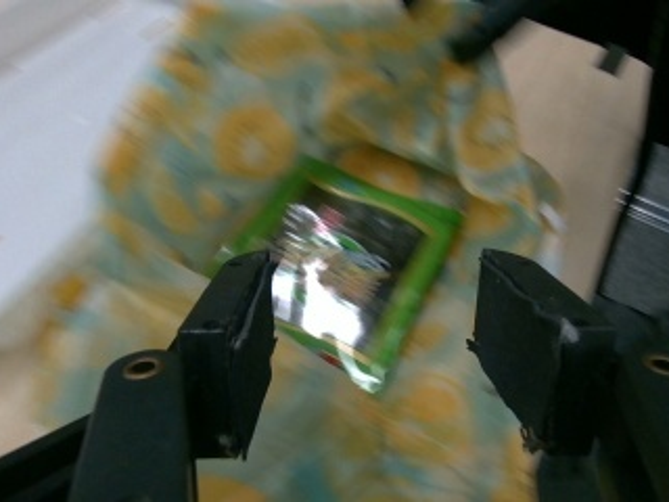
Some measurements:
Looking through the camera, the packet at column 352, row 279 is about 25 cm away.
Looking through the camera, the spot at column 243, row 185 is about 27 cm away.
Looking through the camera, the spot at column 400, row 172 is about 30 cm away.
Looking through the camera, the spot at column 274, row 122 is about 26 cm away.
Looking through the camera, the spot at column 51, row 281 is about 23 cm away.
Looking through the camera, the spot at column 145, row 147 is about 23 cm away.
